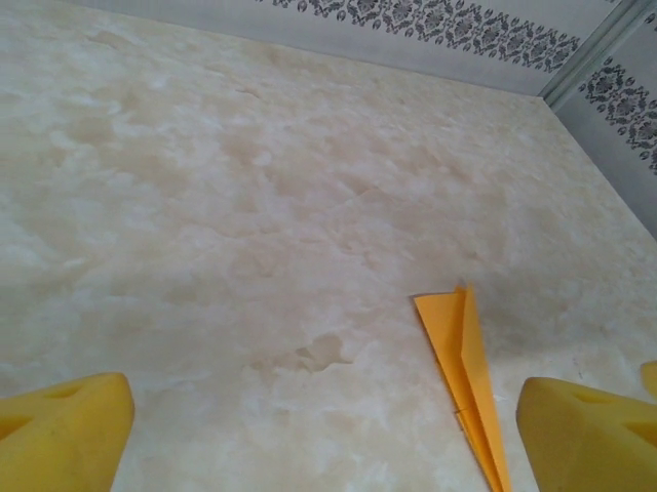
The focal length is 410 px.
measured depth of the point at (484, 261): 438 mm.
the point at (111, 339)–the point at (484, 261) distance: 363 mm.
the point at (43, 254) observed depth: 278 mm.
depth to the point at (409, 357): 336 mm.
the point at (111, 339) distance from lens: 263 mm.
depth at the point at (75, 296): 270 mm.
lens-to-point at (496, 251) distance: 456 mm.
